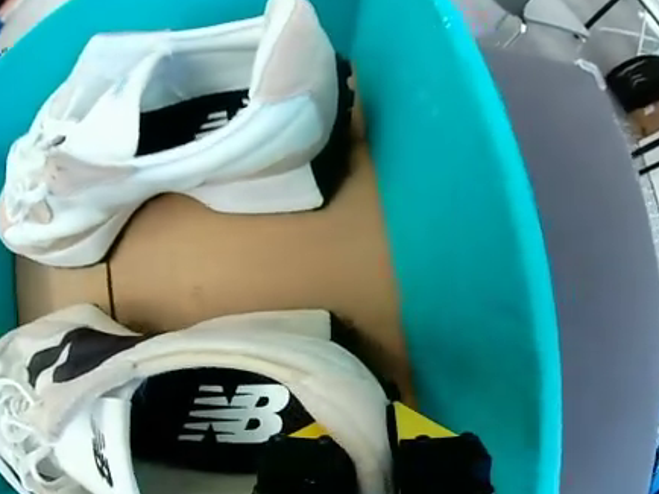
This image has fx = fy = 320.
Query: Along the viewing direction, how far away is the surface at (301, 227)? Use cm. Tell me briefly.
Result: The surface at (301, 227) sits 20.7 centimeters from the camera.
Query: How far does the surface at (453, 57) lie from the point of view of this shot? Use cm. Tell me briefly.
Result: The scene depth at the surface at (453, 57) is 8.5 centimeters.
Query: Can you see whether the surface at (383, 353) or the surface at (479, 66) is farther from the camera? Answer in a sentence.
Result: Out of the surface at (383, 353) and the surface at (479, 66), the one further from the camera is the surface at (383, 353).
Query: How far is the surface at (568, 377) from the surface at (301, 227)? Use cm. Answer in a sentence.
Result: The surface at (568, 377) and the surface at (301, 227) are 24.5 centimeters apart.
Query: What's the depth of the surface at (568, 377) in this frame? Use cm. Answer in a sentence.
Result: From where the picture was taken, the surface at (568, 377) is about 19.4 centimeters away.
